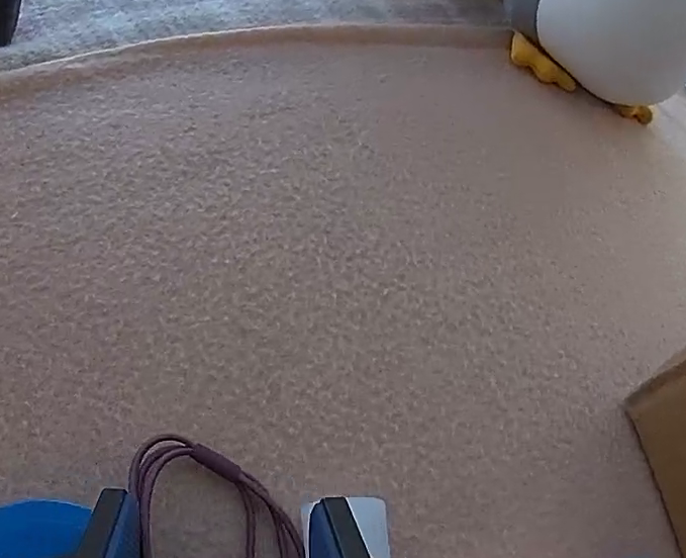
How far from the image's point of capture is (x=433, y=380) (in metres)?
0.182

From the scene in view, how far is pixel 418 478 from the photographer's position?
0.163 m

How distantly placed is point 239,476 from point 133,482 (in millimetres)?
26

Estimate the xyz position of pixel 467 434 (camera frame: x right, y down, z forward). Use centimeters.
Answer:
(3.7, 4.4, 17.6)

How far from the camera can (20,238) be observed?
0.521 ft

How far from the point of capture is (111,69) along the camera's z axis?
0.677ft

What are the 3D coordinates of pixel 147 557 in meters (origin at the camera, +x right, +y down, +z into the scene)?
(-0.042, 0.062, 0.124)

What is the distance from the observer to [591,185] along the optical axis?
27.2 cm

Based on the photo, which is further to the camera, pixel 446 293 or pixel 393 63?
pixel 393 63

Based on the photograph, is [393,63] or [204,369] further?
[393,63]

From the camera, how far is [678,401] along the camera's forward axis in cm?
18.2

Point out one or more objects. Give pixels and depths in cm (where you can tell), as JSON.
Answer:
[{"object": "small white cap", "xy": [373, 527]}, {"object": "table", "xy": [221, 264], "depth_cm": 17.7}]

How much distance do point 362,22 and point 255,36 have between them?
6.5 centimetres

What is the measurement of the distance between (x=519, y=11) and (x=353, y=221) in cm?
18.4

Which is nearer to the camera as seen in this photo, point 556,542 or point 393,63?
point 556,542

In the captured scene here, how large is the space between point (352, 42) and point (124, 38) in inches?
3.88

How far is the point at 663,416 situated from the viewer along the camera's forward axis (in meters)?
0.188

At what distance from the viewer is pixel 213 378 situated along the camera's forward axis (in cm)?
15.7
